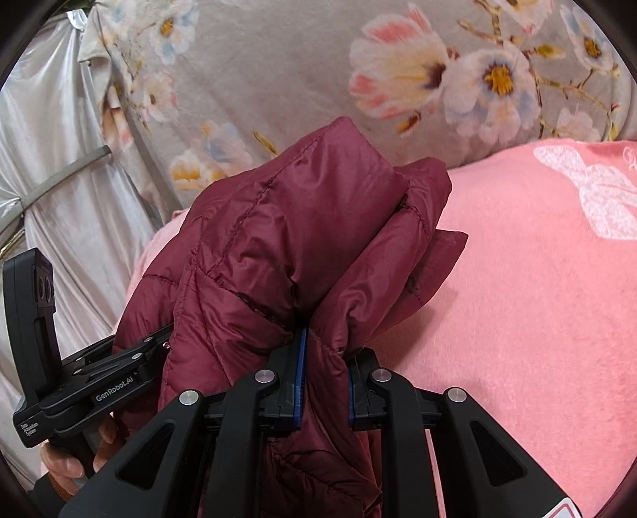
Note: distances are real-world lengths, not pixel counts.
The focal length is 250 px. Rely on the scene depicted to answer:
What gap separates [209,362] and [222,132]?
0.54 meters

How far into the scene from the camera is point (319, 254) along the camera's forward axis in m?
0.10

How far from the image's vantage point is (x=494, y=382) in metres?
0.12

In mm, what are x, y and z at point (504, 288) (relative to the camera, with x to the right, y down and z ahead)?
(165, 19, 175)

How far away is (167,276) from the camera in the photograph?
0.17 m

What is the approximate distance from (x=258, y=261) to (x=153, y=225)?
725mm

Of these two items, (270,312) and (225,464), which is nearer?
(225,464)

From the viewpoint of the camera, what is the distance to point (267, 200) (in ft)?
0.34

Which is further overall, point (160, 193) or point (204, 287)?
point (160, 193)

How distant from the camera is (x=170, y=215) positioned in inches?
25.19

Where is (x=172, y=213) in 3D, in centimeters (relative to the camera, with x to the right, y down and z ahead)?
(-45.2, -16.2, 64.2)

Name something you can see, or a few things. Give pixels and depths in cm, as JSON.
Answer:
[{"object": "pink blanket", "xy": [517, 299], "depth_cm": 15.9}, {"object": "jacket", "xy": [287, 255], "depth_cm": 10.1}]

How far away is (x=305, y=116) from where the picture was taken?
0.39 m

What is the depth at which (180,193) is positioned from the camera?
24.68 inches

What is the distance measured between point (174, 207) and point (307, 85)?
54.0 cm

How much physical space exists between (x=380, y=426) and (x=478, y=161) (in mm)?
503

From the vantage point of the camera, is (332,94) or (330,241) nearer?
(330,241)

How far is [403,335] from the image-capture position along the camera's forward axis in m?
0.20
